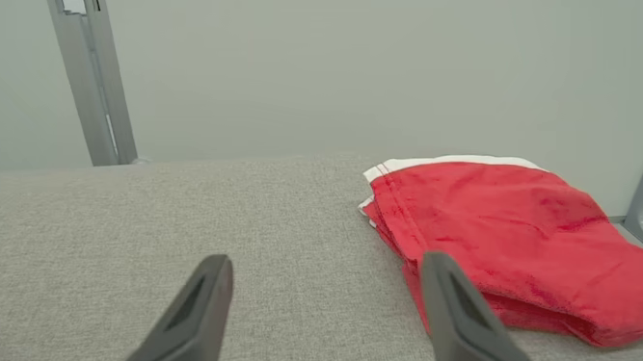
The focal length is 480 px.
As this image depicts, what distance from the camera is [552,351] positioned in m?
0.254

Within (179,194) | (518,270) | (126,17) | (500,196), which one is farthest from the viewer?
(126,17)

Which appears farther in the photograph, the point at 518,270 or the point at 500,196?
the point at 500,196

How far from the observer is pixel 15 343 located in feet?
0.788

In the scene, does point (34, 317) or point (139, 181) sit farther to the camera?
point (139, 181)

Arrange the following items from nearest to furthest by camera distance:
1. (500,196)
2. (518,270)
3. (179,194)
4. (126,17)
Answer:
1. (518,270)
2. (500,196)
3. (179,194)
4. (126,17)

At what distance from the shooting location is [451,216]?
298 millimetres

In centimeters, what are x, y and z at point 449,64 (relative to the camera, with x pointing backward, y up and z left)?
(-77.9, 18.3, -20.2)

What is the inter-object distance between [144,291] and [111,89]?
21.22 inches

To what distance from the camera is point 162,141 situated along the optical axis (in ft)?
2.558

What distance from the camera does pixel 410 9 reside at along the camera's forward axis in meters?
0.734

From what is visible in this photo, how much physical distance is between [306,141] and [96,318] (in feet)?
1.900

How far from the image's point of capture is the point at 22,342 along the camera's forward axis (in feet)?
0.789

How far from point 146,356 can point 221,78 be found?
706mm

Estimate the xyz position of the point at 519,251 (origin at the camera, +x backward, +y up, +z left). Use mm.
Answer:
(-282, -42, -117)

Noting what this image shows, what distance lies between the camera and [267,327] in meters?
0.259

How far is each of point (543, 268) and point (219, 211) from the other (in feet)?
0.760

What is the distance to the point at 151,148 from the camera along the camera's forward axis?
78.2 centimetres

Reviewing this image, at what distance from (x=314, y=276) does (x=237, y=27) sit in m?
0.517

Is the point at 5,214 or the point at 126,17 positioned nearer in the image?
the point at 5,214

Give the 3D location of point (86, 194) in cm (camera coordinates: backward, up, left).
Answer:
(-39.6, -1.2, 19.8)

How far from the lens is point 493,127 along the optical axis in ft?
2.761

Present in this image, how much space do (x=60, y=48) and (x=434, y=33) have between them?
55.0cm
